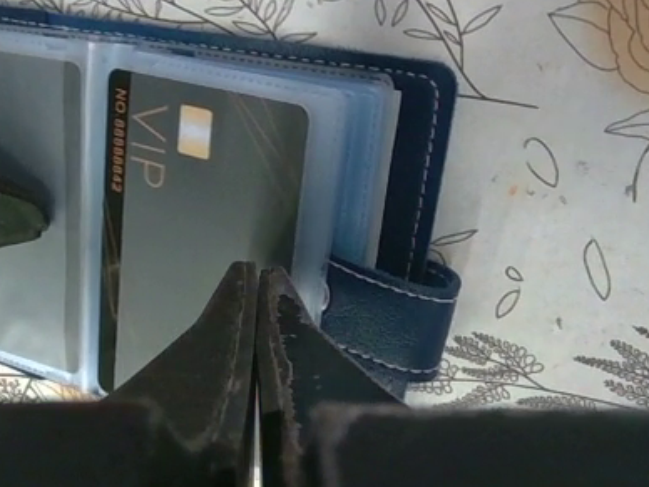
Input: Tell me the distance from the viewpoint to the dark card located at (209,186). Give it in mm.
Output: About 159 mm from the camera.
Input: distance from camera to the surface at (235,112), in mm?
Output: That's 152 mm.
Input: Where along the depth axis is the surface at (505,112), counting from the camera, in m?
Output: 0.149 m.
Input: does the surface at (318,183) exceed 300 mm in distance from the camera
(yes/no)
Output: No.
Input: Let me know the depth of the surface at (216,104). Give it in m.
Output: Estimated at 0.153 m.
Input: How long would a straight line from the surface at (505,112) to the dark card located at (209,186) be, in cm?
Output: I get 6.5 cm.
